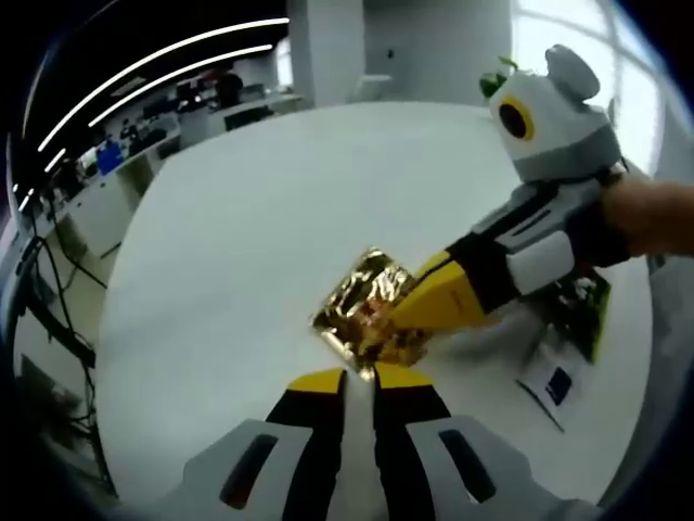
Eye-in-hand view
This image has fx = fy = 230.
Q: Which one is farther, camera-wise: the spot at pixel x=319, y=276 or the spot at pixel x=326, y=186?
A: The spot at pixel x=326, y=186, it's more distant.
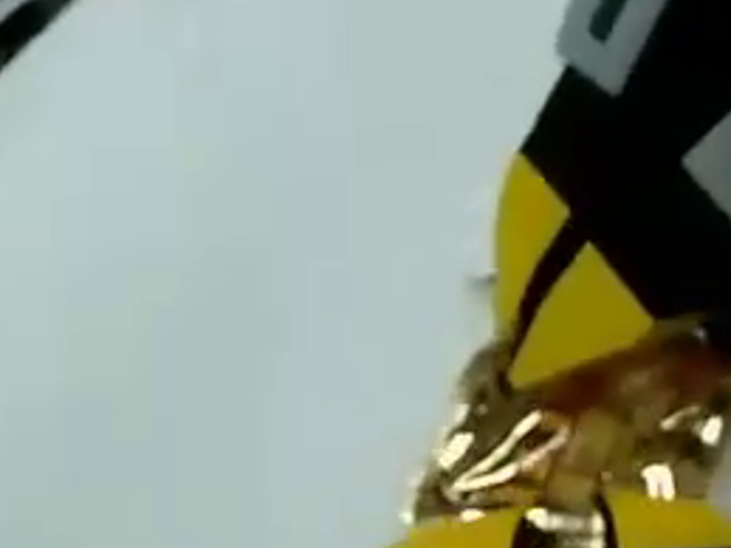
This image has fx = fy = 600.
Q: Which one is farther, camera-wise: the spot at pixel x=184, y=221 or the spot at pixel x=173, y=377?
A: The spot at pixel x=184, y=221, it's more distant.
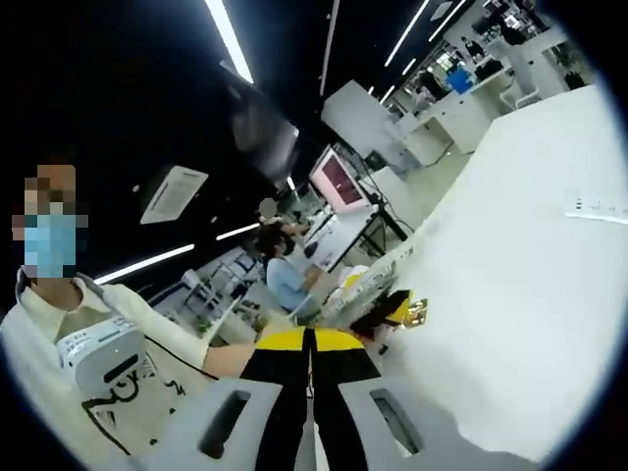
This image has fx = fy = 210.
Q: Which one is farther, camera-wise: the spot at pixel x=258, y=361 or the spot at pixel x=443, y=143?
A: The spot at pixel x=443, y=143, it's more distant.
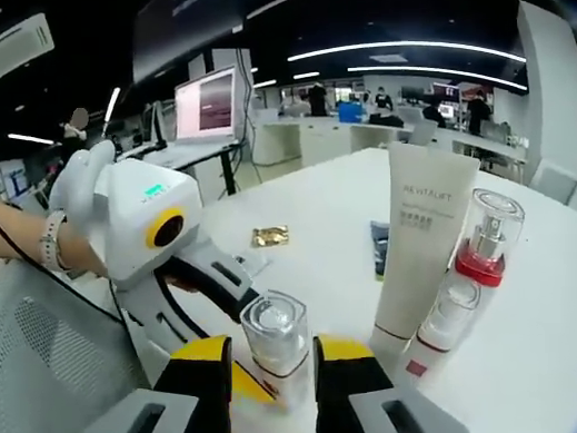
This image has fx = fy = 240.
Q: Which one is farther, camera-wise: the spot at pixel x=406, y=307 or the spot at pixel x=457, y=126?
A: The spot at pixel x=457, y=126, it's more distant.
